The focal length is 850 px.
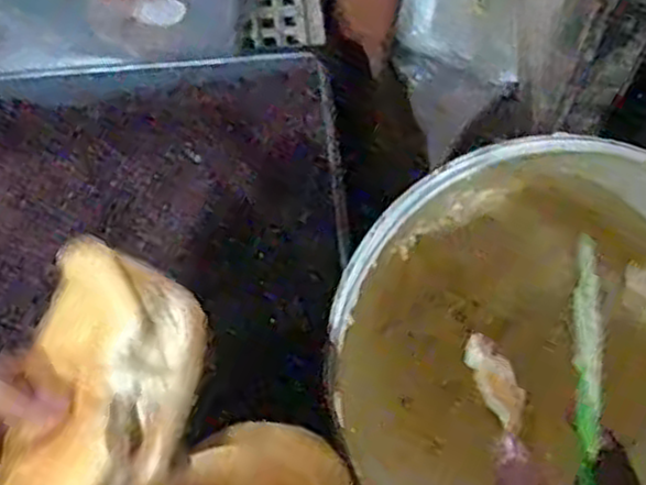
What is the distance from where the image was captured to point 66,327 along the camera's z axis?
0.413 m

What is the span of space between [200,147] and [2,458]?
412mm

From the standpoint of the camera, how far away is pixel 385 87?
1.014 m

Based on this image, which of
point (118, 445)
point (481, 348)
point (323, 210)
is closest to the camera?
point (118, 445)

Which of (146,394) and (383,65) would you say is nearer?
(146,394)

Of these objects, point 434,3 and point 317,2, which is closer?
point 317,2

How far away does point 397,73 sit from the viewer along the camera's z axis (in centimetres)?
100.9

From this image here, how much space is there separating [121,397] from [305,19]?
55.7 cm

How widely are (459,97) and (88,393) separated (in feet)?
2.398

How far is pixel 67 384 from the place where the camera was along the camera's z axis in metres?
0.399

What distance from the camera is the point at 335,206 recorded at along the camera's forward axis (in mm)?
736

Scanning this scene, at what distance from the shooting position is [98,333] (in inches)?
15.76

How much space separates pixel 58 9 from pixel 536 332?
0.583 metres

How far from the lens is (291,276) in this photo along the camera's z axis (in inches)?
28.87

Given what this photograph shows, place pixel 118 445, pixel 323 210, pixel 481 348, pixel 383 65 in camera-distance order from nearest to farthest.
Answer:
pixel 118 445 < pixel 481 348 < pixel 323 210 < pixel 383 65

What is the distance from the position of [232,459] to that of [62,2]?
0.536m

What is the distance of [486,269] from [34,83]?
482 mm

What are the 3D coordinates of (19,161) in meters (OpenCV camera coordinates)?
(-0.266, -0.071, 0.754)

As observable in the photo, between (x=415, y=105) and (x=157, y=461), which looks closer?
(x=157, y=461)

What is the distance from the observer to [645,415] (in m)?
0.800

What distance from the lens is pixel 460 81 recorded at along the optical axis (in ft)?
3.323

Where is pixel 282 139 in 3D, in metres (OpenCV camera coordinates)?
(-0.036, -0.091, 0.750)

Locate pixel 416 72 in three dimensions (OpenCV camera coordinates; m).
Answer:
(0.111, -0.201, 1.004)
